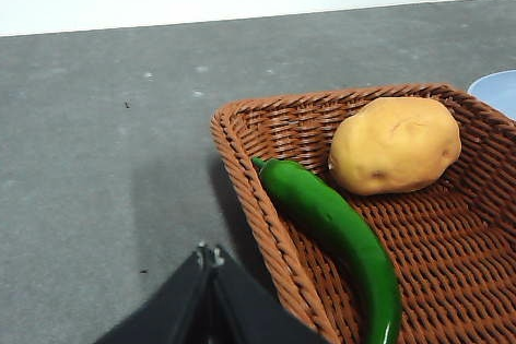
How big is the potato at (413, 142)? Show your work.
Real size ≈ 8.4 cm
Endpoints: (330, 150), (459, 139)
Apparent size = √((459 − 330)² + (150 − 139)²) = 129 px
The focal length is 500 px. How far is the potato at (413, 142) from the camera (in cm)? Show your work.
Depth = focal length × real size ÷ apparent size = 500 × 8.4 ÷ 129 = 32.6 cm
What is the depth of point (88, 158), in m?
0.417
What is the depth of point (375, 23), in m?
0.731
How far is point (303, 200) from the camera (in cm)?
29.9
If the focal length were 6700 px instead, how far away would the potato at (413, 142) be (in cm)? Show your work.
Depth = focal length × real size ÷ apparent size = 6700 × 8.4 ÷ 129 = 436.3 cm
